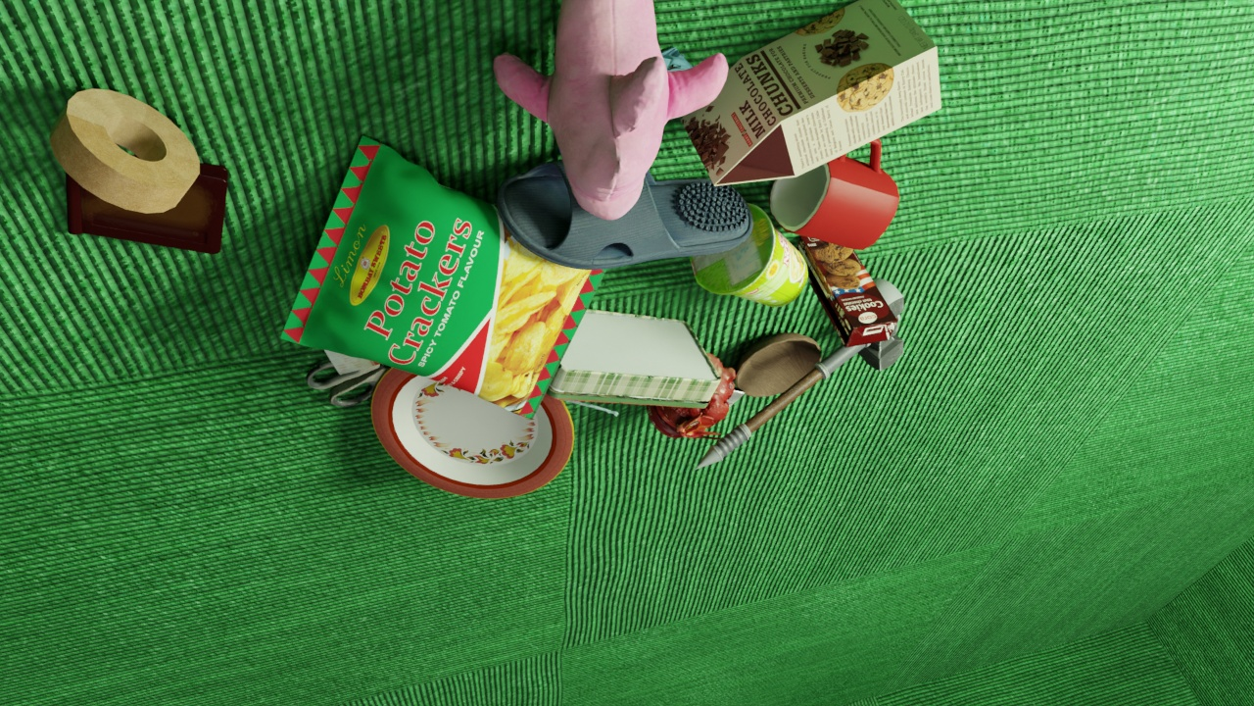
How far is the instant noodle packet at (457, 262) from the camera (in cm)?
83.0
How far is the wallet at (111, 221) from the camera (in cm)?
73.7
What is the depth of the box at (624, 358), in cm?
99.2
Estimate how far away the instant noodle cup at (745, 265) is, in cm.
95.5
